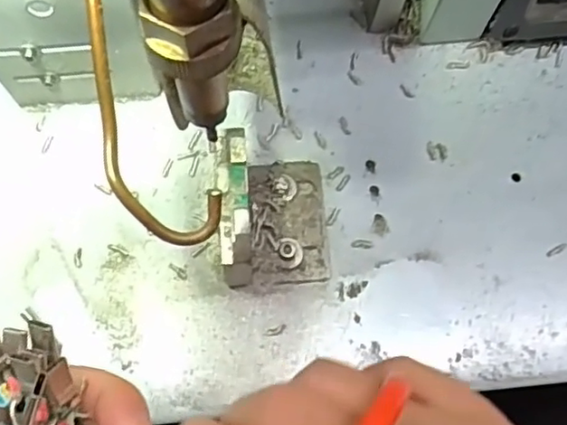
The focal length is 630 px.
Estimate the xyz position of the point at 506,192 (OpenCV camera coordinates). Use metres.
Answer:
(0.092, -0.008, 0.261)

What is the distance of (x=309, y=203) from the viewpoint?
0.836 ft

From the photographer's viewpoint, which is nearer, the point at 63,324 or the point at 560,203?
the point at 63,324

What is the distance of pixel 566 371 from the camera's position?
23.8cm

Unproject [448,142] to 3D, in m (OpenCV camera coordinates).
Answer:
(0.070, -0.030, 0.267)

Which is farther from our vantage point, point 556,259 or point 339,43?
point 339,43

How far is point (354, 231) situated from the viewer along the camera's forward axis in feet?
0.832

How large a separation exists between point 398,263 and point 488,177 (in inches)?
2.14

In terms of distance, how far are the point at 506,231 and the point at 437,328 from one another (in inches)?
1.98

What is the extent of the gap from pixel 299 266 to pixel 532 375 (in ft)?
0.316

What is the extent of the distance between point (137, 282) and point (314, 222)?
0.074m

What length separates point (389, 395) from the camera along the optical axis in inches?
6.06

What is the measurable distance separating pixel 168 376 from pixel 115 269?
47 millimetres

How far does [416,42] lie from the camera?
0.280m

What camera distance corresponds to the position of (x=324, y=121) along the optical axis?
26.9cm

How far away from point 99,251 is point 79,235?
0.011 metres

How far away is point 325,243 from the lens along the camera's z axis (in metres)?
0.250

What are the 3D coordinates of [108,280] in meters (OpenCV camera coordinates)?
(-0.069, 0.027, 0.244)

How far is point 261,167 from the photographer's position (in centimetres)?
26.0

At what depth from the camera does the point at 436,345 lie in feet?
0.787

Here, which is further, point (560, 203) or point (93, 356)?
point (560, 203)
